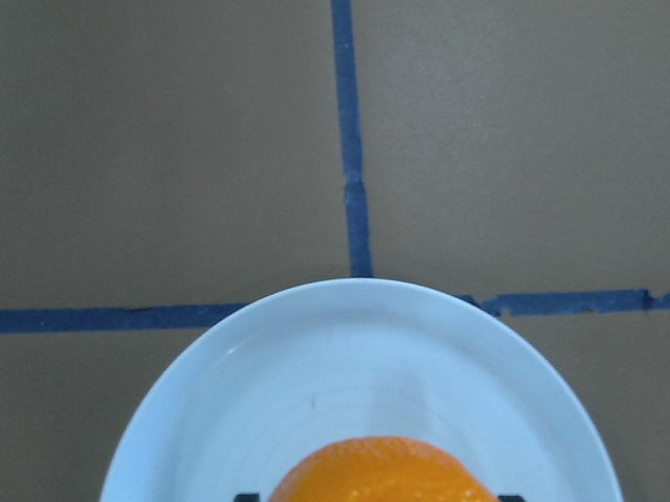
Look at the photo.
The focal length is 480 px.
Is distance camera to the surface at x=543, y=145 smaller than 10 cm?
no
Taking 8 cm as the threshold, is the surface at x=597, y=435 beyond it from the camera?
yes
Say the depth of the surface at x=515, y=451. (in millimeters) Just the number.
190
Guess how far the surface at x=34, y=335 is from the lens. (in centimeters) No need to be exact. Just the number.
20
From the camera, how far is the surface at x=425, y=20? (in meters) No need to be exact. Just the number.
0.24
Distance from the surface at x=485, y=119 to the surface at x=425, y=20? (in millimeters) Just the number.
61
